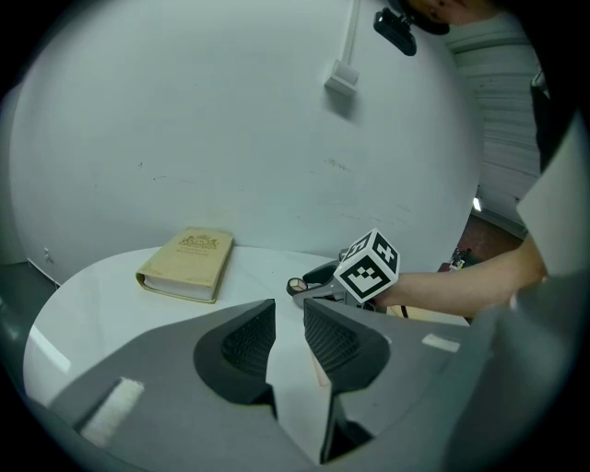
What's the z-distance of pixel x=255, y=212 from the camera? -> 15.9 inches
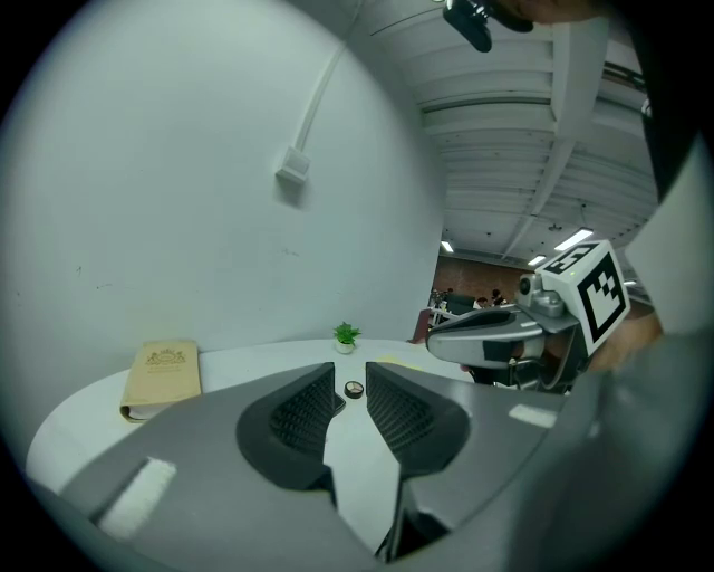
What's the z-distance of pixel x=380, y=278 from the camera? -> 38.9 inches
